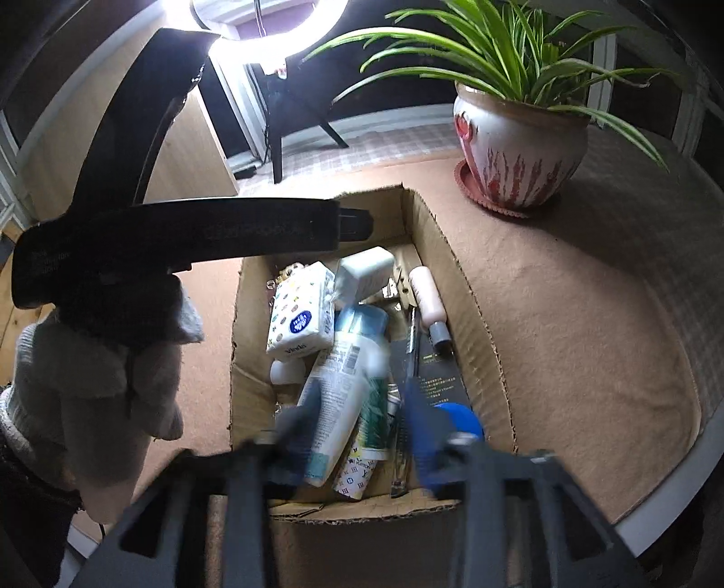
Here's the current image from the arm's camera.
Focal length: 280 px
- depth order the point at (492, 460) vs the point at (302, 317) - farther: the point at (302, 317)
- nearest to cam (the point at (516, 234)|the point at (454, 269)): the point at (454, 269)
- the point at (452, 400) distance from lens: 19.8 centimeters
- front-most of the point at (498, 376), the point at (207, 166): the point at (498, 376)
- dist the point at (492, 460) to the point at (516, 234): 28.7 centimeters
